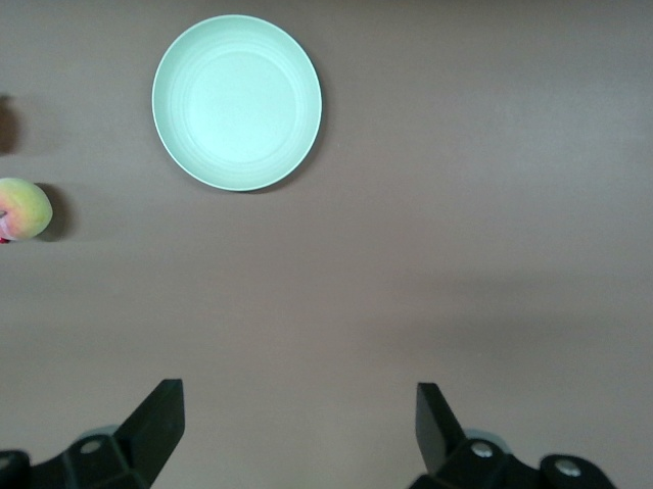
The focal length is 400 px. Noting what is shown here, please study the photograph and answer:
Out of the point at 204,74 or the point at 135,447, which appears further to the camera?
the point at 204,74

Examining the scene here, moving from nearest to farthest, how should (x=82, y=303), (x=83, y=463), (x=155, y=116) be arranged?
(x=83, y=463) < (x=155, y=116) < (x=82, y=303)

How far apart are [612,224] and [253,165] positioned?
0.521 m

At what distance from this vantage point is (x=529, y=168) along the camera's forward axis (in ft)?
1.819

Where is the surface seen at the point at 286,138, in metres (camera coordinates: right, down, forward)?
(-0.055, -0.148, 0.551)

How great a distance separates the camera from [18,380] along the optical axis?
60.6 cm

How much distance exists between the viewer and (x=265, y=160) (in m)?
0.555

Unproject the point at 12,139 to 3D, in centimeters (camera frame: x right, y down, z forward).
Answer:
(-44.4, -14.9, 55.9)

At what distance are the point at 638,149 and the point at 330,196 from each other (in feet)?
1.441

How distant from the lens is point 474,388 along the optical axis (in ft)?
1.949

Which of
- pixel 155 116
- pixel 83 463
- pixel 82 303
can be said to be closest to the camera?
pixel 83 463

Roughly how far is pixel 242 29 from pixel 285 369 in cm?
48.3

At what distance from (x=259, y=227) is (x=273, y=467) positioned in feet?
1.242

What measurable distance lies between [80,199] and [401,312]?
1.622 feet

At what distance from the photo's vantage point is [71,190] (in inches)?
22.35

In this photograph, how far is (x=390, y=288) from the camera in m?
0.578

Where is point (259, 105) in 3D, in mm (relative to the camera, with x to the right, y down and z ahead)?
(-93, -192, 547)

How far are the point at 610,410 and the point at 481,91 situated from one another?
0.519 meters

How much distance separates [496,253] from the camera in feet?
1.869

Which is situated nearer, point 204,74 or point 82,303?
point 204,74

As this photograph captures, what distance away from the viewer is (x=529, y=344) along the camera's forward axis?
1.919ft

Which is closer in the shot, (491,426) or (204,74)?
(204,74)

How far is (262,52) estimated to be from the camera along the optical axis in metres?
0.536
